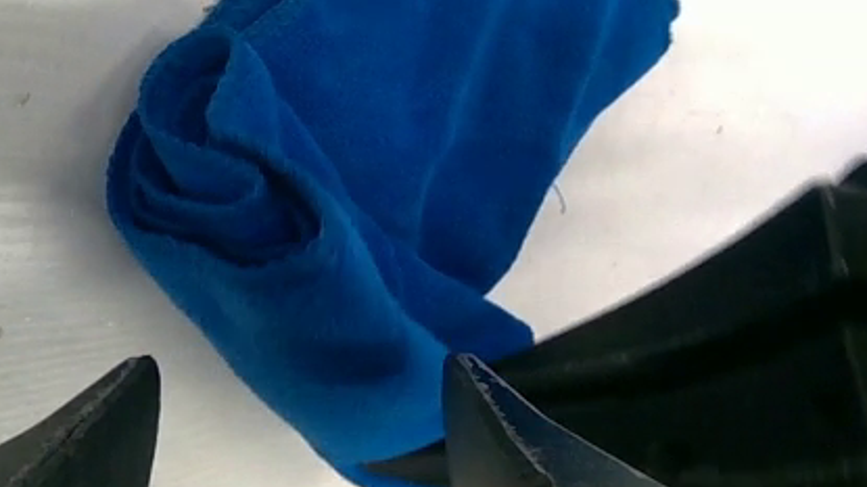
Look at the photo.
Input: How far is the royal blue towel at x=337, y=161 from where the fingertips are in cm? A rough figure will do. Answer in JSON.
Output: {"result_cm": 9}
